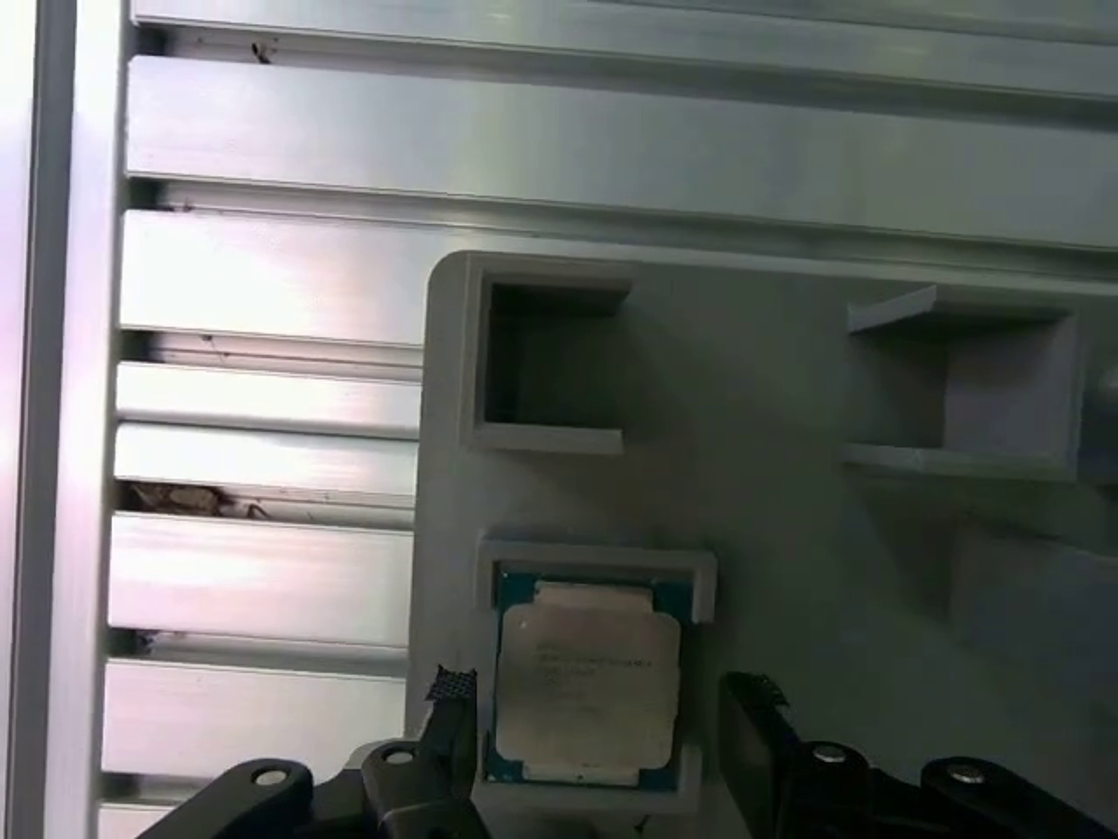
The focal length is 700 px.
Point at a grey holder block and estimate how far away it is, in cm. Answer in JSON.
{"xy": [965, 376], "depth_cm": 16.8}
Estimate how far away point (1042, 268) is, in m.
0.183
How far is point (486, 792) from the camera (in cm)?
16.6
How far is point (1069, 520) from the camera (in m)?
0.179
